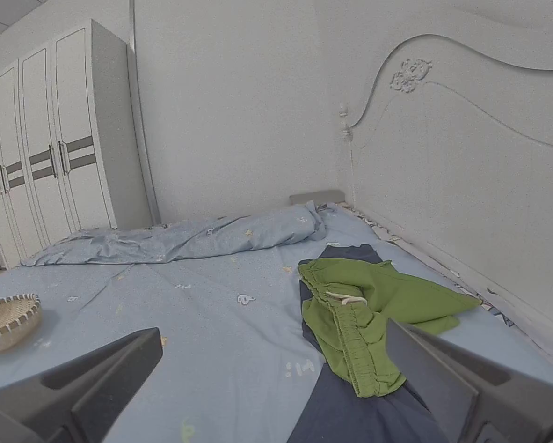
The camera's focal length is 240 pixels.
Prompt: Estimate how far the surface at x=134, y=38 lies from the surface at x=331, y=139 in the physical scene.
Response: 1.89 metres

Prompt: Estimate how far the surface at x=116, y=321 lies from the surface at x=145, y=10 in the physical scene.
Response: 2.36 metres

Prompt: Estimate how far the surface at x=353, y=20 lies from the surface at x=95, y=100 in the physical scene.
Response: 1.59 metres

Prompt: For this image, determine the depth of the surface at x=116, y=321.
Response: 0.53 metres

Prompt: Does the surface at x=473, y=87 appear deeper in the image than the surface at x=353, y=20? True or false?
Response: false

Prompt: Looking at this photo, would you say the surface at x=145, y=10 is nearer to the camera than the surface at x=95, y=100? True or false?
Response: false

